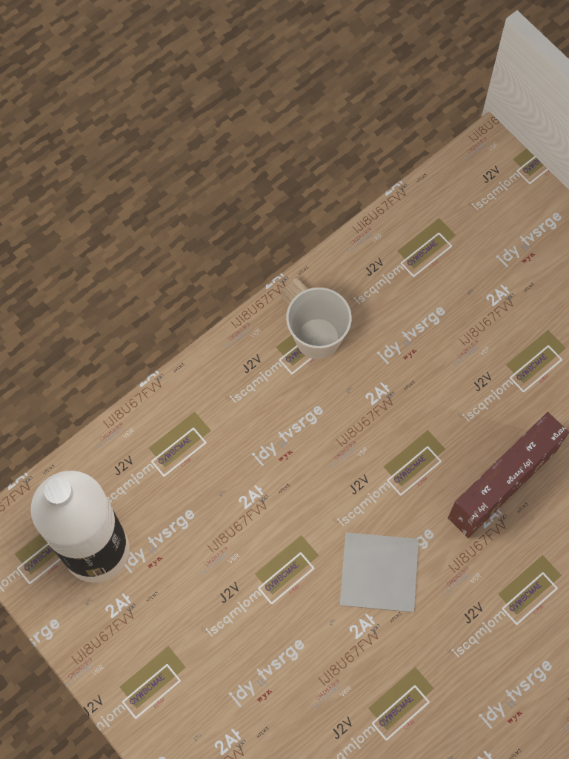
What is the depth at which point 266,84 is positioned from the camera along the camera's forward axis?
3.109 m

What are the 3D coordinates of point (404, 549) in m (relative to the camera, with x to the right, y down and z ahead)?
(0.158, 0.224, 1.810)

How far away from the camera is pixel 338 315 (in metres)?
1.881

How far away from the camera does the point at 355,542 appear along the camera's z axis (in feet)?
5.950

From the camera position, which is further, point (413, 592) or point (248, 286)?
point (248, 286)

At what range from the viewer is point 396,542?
1.813 meters

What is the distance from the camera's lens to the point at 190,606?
1.791 meters

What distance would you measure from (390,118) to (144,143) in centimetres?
55.0

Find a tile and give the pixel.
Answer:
[379, 572]

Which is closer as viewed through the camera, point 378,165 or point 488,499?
point 488,499

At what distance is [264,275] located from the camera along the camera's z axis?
9.694 feet

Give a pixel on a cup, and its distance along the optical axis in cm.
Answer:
[318, 322], 191.5 cm

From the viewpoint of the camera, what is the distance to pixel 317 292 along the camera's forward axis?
1.856 metres

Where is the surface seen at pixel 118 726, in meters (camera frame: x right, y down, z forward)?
(-0.210, 0.439, 1.742)

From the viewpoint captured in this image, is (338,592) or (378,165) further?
(378,165)

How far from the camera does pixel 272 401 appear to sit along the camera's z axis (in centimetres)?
188.2

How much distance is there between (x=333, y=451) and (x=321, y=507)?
0.079 metres

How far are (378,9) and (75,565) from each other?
1.888m

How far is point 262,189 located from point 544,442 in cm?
140.6
